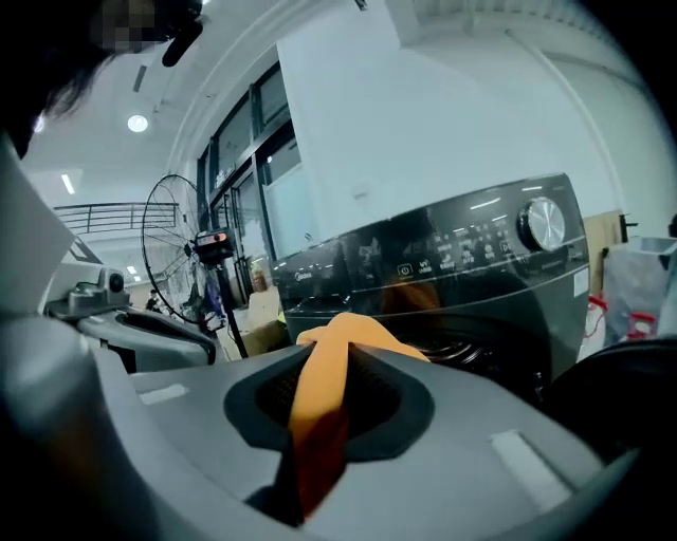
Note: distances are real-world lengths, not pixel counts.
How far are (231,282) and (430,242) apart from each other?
2.995m

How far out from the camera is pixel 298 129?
1.104 m

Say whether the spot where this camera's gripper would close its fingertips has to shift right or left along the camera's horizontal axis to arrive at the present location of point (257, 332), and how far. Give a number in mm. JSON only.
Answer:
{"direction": "left", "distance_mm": 555}

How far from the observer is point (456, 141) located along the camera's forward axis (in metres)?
0.640

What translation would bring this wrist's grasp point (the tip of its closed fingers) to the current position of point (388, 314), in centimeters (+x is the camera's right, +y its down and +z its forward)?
(8.3, 1.6, 11.5)

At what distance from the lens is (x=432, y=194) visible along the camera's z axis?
77.1 centimetres

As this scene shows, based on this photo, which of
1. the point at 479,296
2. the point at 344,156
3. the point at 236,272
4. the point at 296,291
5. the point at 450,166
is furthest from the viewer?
the point at 236,272

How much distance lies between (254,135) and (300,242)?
1.898m

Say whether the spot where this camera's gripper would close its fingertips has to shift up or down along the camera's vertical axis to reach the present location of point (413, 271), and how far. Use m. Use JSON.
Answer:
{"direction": "up", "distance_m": 0.048}

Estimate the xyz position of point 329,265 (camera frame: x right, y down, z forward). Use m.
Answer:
(-0.012, -0.002, 0.268)

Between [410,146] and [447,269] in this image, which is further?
[410,146]

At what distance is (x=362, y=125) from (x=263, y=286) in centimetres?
163.9

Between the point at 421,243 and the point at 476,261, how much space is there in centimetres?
7.3

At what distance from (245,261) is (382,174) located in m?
2.187

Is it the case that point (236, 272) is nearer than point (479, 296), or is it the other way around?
point (479, 296)

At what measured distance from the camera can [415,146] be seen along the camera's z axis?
76.1 cm

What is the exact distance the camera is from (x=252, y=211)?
6.732ft

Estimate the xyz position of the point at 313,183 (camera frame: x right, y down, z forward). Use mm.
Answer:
(-174, -632, 1115)

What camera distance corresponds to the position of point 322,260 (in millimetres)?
275

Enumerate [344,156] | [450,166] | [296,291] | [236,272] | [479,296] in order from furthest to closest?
[236,272] > [344,156] > [450,166] > [296,291] > [479,296]

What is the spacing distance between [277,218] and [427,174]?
1.624 meters

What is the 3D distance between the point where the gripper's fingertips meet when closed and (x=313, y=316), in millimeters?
207

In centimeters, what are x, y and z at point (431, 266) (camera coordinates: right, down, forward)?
(12.0, 0.0, 18.6)

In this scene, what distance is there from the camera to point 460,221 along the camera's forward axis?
16.4cm

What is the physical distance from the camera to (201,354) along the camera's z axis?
8.5 cm

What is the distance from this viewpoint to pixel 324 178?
1073 millimetres

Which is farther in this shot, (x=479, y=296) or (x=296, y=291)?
(x=296, y=291)
